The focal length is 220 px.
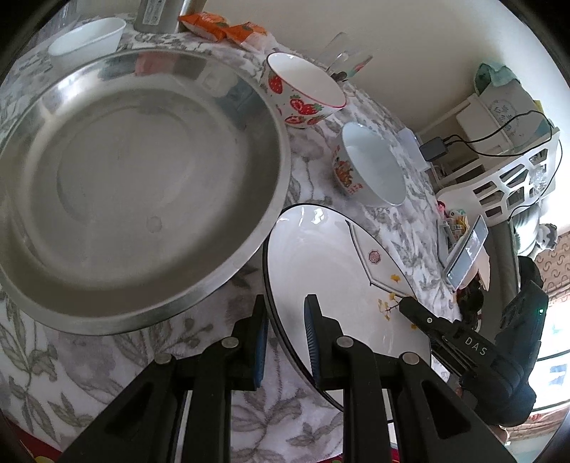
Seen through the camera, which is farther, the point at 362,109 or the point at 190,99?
the point at 362,109

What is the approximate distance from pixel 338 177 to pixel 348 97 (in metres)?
0.275

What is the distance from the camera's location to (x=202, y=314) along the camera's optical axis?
14.2cm

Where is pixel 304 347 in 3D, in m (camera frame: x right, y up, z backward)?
(0.014, -0.070, -0.138)

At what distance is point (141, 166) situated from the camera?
0.397 feet

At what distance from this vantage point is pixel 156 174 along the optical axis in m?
0.125

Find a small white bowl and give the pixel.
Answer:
[87, 34]

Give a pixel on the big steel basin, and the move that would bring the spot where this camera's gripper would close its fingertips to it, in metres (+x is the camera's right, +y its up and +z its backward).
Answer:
(135, 185), offset (-0.098, 0.074, 0.014)

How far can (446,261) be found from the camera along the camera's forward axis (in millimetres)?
340

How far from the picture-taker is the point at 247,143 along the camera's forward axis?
15.4 cm

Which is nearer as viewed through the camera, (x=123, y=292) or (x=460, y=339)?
(x=123, y=292)

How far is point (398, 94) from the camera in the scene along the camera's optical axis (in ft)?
1.485

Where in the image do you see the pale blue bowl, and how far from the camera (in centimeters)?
(370, 167), 26.5 centimeters

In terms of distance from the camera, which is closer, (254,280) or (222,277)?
(222,277)

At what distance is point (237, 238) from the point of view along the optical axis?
0.367 ft

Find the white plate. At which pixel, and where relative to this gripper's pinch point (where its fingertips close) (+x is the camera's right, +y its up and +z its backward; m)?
(331,263), offset (0.042, 0.018, -0.063)

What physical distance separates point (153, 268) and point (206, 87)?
6.29 inches

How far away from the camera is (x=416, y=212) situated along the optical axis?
0.351 meters

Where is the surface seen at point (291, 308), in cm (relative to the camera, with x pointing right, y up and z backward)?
(0.5, -4.4, -14.8)

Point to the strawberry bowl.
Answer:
(303, 90)

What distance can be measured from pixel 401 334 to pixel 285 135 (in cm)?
21.0

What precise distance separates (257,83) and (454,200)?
57.0cm
